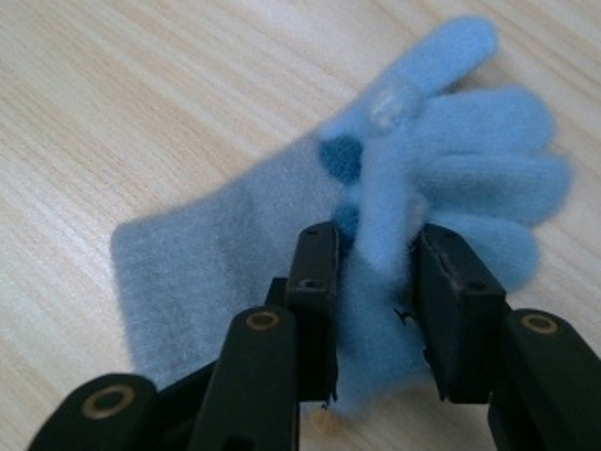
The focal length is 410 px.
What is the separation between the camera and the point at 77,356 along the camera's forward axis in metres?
0.117

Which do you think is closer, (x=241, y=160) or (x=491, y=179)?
(x=491, y=179)

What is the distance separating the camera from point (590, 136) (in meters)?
0.109

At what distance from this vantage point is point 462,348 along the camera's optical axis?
0.063 meters

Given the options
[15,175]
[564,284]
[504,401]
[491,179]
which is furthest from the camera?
[15,175]

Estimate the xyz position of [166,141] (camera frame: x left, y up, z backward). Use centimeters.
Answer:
(3.9, 2.5, -12.3)

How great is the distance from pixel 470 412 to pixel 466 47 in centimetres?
9.0

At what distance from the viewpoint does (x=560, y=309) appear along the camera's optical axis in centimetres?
10.3

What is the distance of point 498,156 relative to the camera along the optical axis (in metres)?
0.085

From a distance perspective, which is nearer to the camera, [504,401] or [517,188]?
[504,401]

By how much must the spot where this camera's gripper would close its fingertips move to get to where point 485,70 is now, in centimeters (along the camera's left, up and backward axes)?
(-3.6, 5.2, -0.4)

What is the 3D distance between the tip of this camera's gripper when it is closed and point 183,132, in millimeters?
64

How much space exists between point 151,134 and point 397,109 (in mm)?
75

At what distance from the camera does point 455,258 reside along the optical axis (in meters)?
0.071

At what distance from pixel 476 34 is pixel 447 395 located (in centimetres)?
7.6

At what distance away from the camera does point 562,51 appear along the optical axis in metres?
0.113

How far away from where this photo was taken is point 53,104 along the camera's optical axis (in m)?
0.129

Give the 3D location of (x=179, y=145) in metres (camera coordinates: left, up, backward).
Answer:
(0.035, 0.023, -0.123)

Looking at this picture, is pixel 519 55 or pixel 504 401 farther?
pixel 519 55

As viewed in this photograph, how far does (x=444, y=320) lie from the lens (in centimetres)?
6.7

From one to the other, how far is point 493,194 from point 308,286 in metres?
0.047

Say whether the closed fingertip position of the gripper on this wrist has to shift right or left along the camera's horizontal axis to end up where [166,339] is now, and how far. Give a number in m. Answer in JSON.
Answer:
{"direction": "left", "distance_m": 0.047}

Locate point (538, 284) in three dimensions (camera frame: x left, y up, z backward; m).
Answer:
(-0.063, -0.016, -0.103)

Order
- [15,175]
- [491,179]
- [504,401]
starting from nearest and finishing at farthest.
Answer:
[504,401]
[491,179]
[15,175]

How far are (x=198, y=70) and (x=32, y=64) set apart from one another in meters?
0.052

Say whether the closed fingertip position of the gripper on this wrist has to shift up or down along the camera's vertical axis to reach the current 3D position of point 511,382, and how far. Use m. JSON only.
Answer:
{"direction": "down", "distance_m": 0.017}
